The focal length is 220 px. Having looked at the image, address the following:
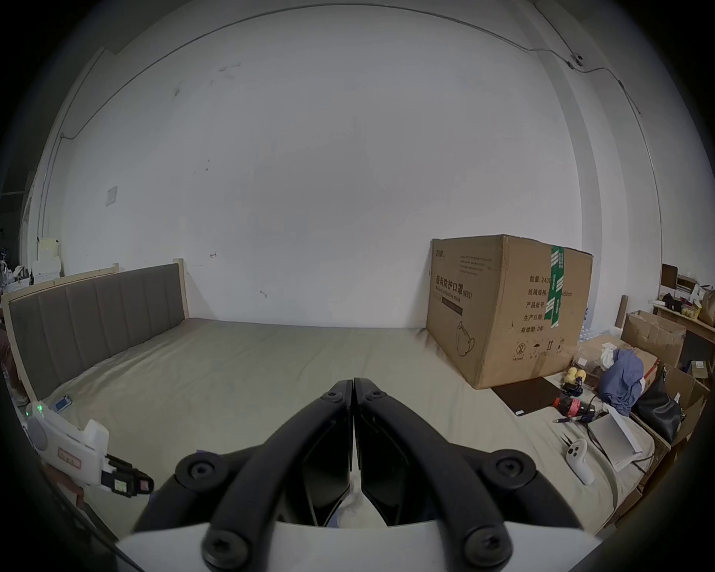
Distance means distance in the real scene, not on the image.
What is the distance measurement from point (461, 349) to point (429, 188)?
0.84 meters

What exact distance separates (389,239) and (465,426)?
3.004 feet

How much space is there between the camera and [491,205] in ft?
3.52

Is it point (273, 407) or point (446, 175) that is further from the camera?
point (446, 175)

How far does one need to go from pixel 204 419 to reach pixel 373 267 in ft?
3.24

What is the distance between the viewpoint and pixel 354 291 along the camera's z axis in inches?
45.58

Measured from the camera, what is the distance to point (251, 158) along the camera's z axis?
39.69 inches

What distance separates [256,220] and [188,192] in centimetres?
57.3

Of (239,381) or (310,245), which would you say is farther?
(310,245)

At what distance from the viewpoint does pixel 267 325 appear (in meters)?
1.11

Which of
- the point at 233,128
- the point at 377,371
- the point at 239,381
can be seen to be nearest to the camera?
the point at 239,381

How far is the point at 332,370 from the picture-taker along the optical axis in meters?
0.73

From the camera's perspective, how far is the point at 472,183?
1051 mm

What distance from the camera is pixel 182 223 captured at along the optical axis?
1.05 meters

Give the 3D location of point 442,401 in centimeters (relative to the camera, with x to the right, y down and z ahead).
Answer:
(25.3, 34.2, 54.9)

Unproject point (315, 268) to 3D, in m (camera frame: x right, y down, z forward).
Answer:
(-0.223, -0.092, 1.132)

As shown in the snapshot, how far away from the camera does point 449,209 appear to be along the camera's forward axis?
108.3 cm

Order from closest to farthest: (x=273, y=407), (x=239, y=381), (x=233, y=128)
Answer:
(x=273, y=407)
(x=239, y=381)
(x=233, y=128)

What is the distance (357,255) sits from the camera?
3.691 feet

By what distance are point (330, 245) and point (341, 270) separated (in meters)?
0.14

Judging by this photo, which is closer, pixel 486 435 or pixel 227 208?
pixel 486 435

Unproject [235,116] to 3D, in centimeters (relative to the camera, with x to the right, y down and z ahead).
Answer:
(-76.6, -106.9, 94.5)

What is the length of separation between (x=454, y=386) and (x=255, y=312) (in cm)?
108.0
